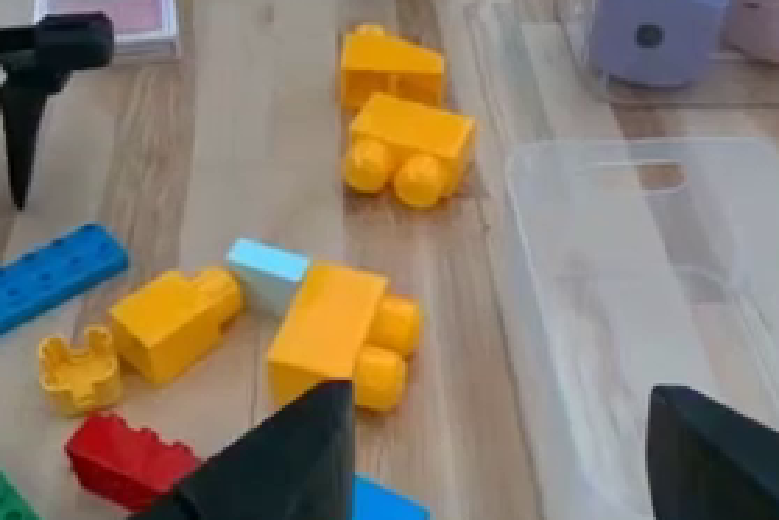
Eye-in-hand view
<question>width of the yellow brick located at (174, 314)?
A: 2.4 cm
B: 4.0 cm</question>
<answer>B</answer>
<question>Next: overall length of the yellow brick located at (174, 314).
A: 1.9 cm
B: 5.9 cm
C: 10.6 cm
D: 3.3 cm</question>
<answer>B</answer>
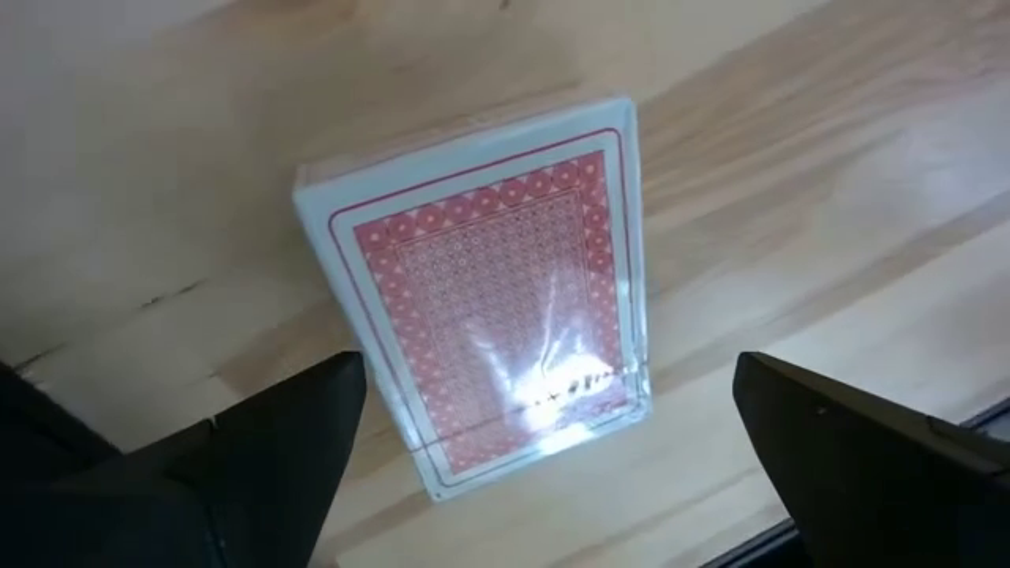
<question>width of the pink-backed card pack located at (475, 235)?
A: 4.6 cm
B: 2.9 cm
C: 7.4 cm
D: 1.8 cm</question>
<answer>C</answer>
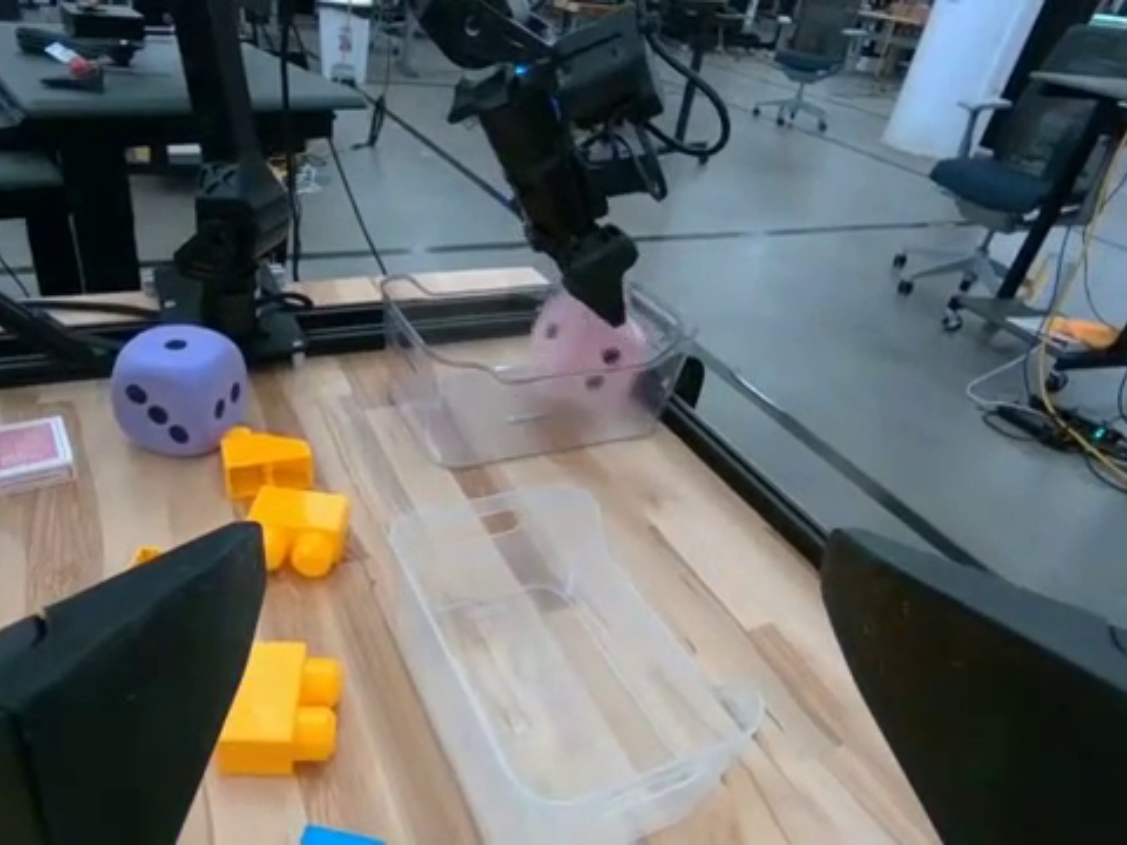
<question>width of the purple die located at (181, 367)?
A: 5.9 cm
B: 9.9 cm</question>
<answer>B</answer>
